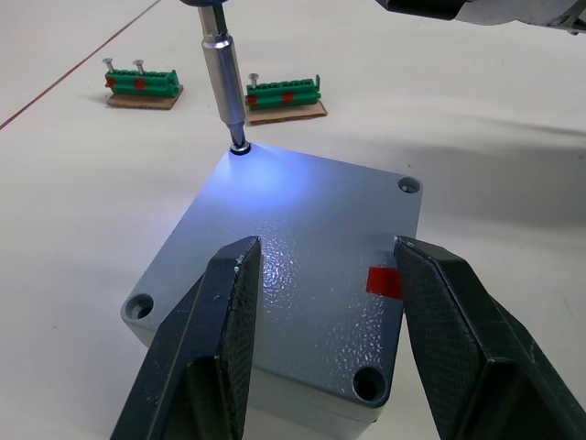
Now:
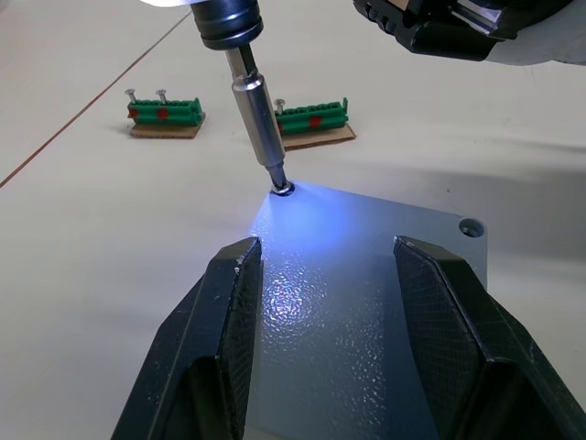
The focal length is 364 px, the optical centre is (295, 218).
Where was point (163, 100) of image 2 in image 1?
[140, 70]
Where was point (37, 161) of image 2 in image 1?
[13, 127]
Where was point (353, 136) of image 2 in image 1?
[325, 112]
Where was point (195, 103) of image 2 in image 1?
[172, 74]
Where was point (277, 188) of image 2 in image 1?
[237, 146]
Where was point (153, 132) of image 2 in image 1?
[130, 102]
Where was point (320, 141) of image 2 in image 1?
[292, 115]
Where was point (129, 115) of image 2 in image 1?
[107, 85]
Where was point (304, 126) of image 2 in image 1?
[277, 100]
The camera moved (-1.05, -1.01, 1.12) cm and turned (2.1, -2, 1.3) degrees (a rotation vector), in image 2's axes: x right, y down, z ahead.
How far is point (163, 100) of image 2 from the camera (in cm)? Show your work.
Match in image 1: (140, 70)
Lens distortion: small
Without the rotation = (140, 70) rotated by (-2.1, 2, -1.3) degrees = (154, 91)
Parallax in x = 154 - 163 = -9 px, too small to triangulate
Estimated depth ≈ 23.1 cm
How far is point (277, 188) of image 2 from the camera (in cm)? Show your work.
Match in image 1: (237, 146)
Lens distortion: small
Without the rotation = (237, 146) rotated by (-2.1, 2, -1.3) degrees = (249, 161)
Parallax in x = 249 - 277 = -28 px
Pixels from centre = 249 - 295 = -46 px
Depth = (focal length * move right - pixels from centre * move ahead) / parallax = (364 * (-1.05) - (-46) * 1.12) / (-28) = (-382.2 - (-51.52)) / (-28) = -330.68 / (-28) = 11.8 cm
